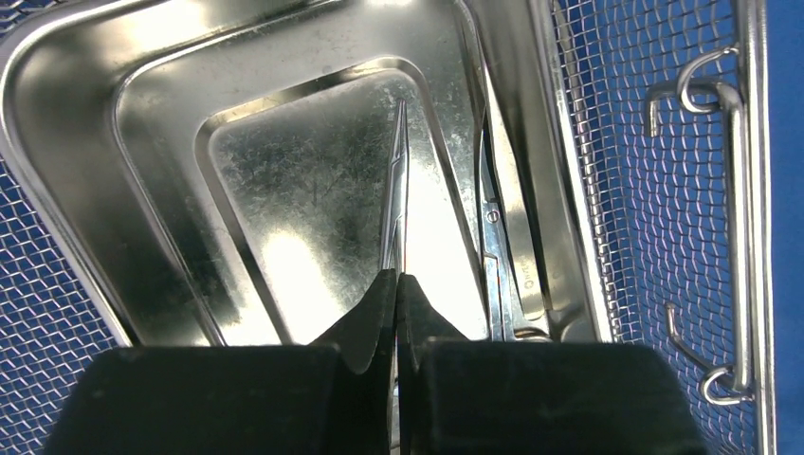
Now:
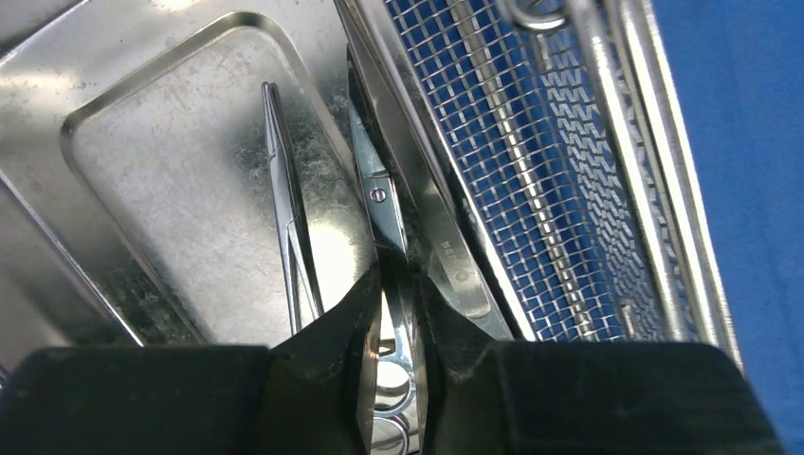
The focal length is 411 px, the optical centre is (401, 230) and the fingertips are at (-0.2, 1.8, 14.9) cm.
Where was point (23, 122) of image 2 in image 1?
[165, 115]
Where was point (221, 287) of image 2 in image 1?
[313, 282]
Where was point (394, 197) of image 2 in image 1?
[500, 219]
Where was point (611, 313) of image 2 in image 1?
[636, 319]
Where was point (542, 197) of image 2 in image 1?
[602, 226]
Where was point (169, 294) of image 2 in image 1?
[260, 285]
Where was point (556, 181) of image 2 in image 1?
[615, 214]
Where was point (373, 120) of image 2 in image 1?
[491, 154]
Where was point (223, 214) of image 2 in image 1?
[334, 218]
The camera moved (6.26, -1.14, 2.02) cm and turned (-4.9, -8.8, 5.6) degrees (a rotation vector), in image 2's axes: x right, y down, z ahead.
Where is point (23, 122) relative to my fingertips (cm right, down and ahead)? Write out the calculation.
In image 1: (165, 115)
Lens distortion: small
Without the rotation = (165, 115) rotated by (4.9, 8.8, -5.6) degrees = (227, 106)
Shift in x = 227 - 23 = 204 px
Pixels from centre = 227 - 401 = -174 px
Depth = (focal length * move right - pixels from centre * move ahead) / shift = (411 * 6.26 - (-174) * 2.02) / 204 = (2572.86 - (-351.48)) / 204 = 2924.34 / 204 = 14.3 cm
Right of the camera ~ -13.4 cm
Down from the camera ~ -3.8 cm
Offset = (right, down, depth) - fingertips = (-13.4, -3.8, 14.3) - (-0.2, 1.8, 14.9) = (-13.2, -5.6, -0.6) cm
Would the fingertips close on that exact spot? no
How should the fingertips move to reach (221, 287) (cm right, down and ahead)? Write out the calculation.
In image 1: (313, 282)
Lens distortion: small
Without the rotation = (313, 282) rotated by (4.9, 8.8, -5.6) degrees = (381, 251)
Shift in x = 381 - 221 = 160 px
Pixels from centre = 381 - 401 = -20 px
Depth = (focal length * move right - pixels from centre * move ahead) / shift = (411 * 6.26 - (-20) * 2.02) / 160 = (2572.86 - (-40.4)) / 160 = 2613.26 / 160 = 16.3 cm
Right of the camera = (x - centre x) * depth / focal length = (221 - 401) * 16.3 / 411 = -7.1 cm
Down from the camera = (y - centre y) * depth / focal length = (287 - 230) * 16.3 / 411 = 2.3 cm
Offset = (right, down, depth) - fingertips = (-7.1, 2.3, 16.3) - (-0.2, 1.8, 14.9) = (-6.9, 0.5, 1.4) cm
Would the fingertips close on that exact spot? no
